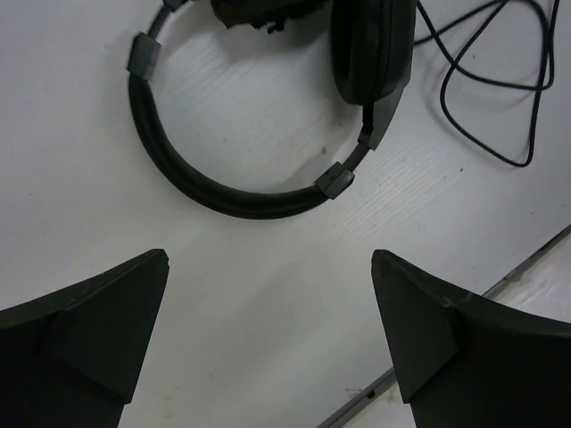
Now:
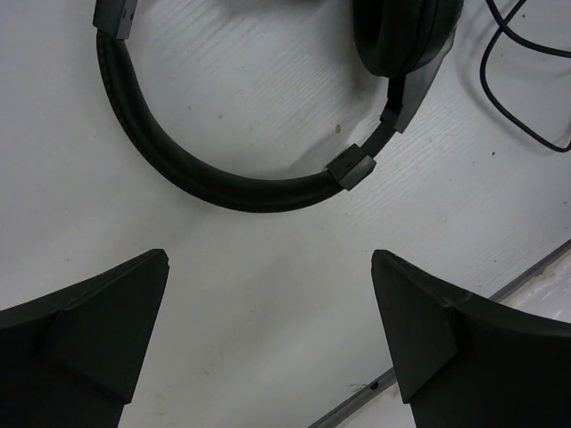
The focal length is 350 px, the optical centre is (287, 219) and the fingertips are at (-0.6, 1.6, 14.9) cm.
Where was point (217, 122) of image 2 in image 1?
[221, 146]
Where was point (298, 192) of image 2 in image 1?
[290, 201]
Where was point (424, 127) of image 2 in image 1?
[398, 148]
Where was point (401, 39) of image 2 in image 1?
[366, 74]
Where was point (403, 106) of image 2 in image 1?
[374, 128]
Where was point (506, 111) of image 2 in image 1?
[468, 134]
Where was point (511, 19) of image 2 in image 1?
[461, 58]
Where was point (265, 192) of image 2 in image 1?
[262, 202]
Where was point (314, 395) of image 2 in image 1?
[313, 400]
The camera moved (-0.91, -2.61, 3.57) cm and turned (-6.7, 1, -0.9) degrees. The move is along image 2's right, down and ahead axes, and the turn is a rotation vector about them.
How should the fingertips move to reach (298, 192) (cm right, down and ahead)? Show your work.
Same point in image 1: (290, 201)
Lens distortion: small
Without the rotation = (290, 201) rotated by (6.7, -1, 0.9) degrees = (284, 160)
Shift in y = 160 - 192 = -32 px
Pixels from centre = 160 - 219 = -59 px
Depth = (focal length · move down - pixels from centre · move ahead) / shift = (350 · (-2.61) - (-59) · 3.57) / (-32) = (-913.5 - (-210.63)) / (-32) = -702.87 / (-32) = 22.0 cm
Right of the camera = (x - centre x) · depth / focal length = (298 - 287) · 22.0 / 350 = 0.7 cm
Down from the camera = (y - centre y) · depth / focal length = (192 - 219) · 22.0 / 350 = -1.7 cm
Offset = (right, down, depth) - fingertips = (0.7, -1.7, 22.0) - (-0.6, 1.6, 14.9) = (1.3, -3.3, 7.1) cm
Between the fingers? no
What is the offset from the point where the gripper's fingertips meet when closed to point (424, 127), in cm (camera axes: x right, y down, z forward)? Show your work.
Same point in image 1: (398, 148)
Lens distortion: small
Without the rotation = (398, 148) rotated by (6.7, -1, 0.9) degrees = (396, 106)
Shift in x = 396 - 424 = -28 px
Pixels from centre = 396 - 287 = 109 px
Depth = (focal length · move right - pixels from centre · move ahead) / shift = (350 · (-0.91) - 109 · 3.57) / (-28) = (-318.5 - 389.13) / (-28) = -707.63 / (-28) = 25.3 cm
Right of the camera = (x - centre x) · depth / focal length = (424 - 287) · 25.3 / 350 = 9.9 cm
Down from the camera = (y - centre y) · depth / focal length = (127 - 219) · 25.3 / 350 = -6.7 cm
Offset = (right, down, depth) - fingertips = (9.9, -6.7, 25.3) - (-0.6, 1.6, 14.9) = (10.5, -8.3, 10.4) cm
Between the fingers? no
